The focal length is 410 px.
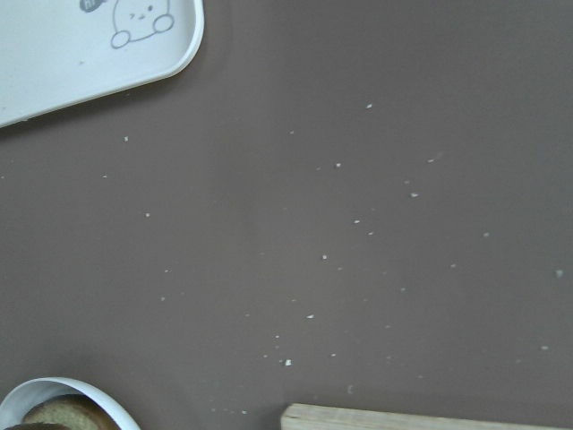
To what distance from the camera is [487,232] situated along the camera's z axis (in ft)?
0.746

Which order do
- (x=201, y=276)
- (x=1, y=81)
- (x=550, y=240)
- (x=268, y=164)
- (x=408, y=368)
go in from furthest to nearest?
1. (x=1, y=81)
2. (x=201, y=276)
3. (x=268, y=164)
4. (x=408, y=368)
5. (x=550, y=240)

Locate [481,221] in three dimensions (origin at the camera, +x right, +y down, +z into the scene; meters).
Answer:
(0.107, 0.004, 0.228)

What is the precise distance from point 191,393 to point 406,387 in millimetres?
162

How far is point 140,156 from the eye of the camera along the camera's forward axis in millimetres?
321

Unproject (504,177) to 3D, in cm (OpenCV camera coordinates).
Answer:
(11.7, -1.9, 22.3)

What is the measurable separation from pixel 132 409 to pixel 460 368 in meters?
0.257

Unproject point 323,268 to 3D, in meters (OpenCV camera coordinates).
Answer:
(0.023, 0.035, 0.267)

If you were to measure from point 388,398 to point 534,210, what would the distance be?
0.139 m

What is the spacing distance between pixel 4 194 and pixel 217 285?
0.796 ft

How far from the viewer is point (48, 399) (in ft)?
1.189

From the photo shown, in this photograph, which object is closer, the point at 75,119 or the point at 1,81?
the point at 75,119

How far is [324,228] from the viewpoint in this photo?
265 millimetres

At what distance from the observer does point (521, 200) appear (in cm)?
22.0

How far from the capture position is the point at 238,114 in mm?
285

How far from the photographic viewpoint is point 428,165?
0.238 metres

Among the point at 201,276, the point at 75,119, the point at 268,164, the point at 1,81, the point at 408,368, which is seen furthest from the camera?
the point at 1,81

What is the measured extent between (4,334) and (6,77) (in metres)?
0.243

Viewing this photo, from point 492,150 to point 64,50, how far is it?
1.106ft

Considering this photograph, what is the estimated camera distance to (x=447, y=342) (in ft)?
0.784

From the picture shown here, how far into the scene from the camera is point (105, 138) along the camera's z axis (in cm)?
33.4

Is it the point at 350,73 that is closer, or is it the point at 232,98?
the point at 350,73

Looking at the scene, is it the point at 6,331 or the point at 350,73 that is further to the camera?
the point at 6,331
